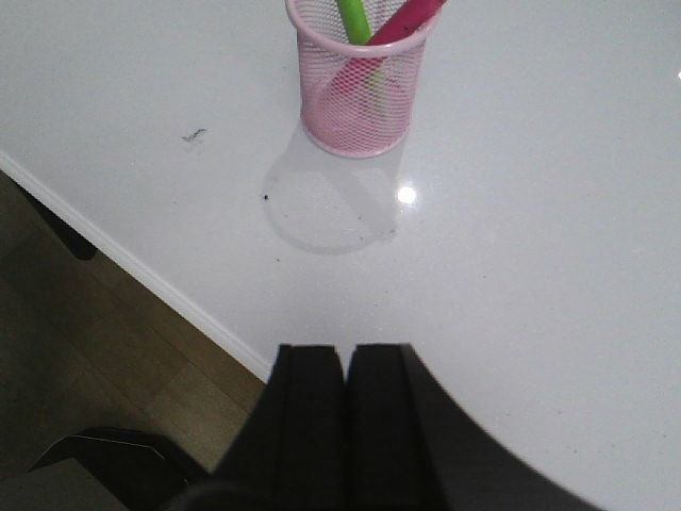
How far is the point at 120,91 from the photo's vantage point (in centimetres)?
39.9

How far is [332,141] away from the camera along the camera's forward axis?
36.2 cm

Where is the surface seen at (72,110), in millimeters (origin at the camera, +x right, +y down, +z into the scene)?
(-195, -98, 390)

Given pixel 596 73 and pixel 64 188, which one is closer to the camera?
pixel 64 188

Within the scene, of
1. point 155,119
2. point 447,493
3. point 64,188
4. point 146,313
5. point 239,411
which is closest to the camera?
point 447,493

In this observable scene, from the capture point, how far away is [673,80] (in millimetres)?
411

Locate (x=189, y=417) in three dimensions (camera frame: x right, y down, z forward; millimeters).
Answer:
(-299, 355, 1072)

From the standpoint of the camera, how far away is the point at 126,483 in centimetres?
89.6

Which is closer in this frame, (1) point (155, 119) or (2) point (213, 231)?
(2) point (213, 231)

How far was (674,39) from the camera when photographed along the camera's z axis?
432mm

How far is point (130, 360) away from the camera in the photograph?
1125mm

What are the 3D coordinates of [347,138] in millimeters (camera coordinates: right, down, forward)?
(7, -71, 357)

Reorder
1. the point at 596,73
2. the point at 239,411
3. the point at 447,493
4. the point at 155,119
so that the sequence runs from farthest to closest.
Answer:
the point at 239,411 > the point at 596,73 > the point at 155,119 > the point at 447,493

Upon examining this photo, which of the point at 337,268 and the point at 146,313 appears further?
the point at 146,313

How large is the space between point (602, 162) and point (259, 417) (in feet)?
1.181

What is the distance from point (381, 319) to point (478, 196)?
0.371 feet

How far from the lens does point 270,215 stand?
350mm

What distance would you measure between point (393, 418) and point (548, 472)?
234 mm

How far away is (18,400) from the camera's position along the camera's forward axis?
3.555ft

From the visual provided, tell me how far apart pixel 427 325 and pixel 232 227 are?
0.140m

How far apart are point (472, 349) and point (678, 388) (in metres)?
0.116

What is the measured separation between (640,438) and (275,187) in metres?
0.263

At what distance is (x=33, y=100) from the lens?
39.4 centimetres
